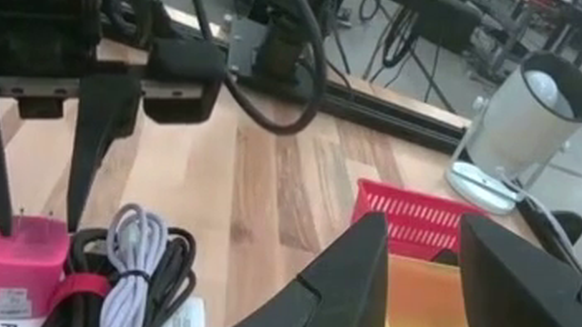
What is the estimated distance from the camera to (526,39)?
182.49 inches

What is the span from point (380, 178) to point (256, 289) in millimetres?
271

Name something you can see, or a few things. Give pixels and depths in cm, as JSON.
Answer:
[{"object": "pink plug", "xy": [24, 259], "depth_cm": 27.8}]

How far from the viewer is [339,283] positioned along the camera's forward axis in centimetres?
7.4

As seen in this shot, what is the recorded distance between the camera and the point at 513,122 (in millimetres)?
622

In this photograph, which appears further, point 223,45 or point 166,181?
point 223,45

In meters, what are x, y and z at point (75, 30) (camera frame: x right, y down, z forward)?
(-0.110, -0.069, 0.296)

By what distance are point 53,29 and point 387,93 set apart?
635 mm

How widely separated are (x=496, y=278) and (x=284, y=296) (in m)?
0.033

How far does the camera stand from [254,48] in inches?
28.88

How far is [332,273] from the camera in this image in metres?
0.077

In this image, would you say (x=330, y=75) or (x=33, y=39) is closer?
(x=33, y=39)

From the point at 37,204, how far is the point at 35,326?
0.450ft

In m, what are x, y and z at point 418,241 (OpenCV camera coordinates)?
(0.131, 0.079, 0.539)

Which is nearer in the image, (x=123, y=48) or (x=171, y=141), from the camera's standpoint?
(x=171, y=141)

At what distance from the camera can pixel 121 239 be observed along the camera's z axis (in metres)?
0.316

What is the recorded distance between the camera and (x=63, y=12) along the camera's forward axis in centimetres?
28.5

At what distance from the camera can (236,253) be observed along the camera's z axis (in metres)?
0.446
